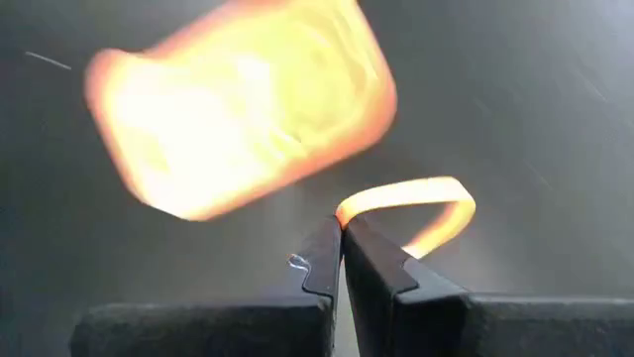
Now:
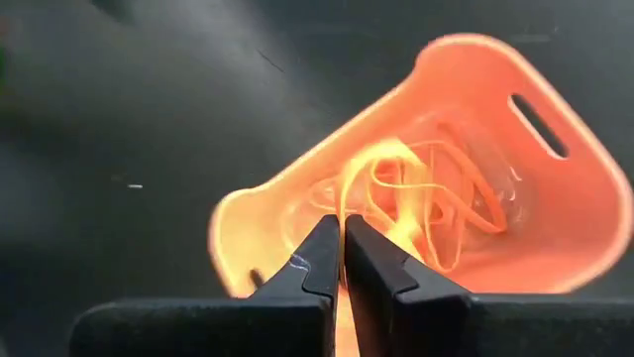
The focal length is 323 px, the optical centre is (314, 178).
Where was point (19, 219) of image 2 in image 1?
out of view
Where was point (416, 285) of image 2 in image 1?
on the gripper
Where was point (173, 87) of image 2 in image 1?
out of view
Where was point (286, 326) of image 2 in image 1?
on the gripper
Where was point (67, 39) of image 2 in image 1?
out of view
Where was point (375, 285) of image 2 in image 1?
on the gripper
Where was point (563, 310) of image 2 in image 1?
on the gripper
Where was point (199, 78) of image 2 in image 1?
out of view
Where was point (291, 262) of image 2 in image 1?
on the gripper
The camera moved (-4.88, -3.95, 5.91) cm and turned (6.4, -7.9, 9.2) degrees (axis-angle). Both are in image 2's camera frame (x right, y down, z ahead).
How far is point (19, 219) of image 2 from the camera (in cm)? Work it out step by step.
Match in image 1: out of view, so can't triangulate
Depth by eye ≈ 28.3 cm
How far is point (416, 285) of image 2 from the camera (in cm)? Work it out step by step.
Match in image 1: it moves with the camera, so can't triangulate
Depth by eye ≈ 6.1 cm
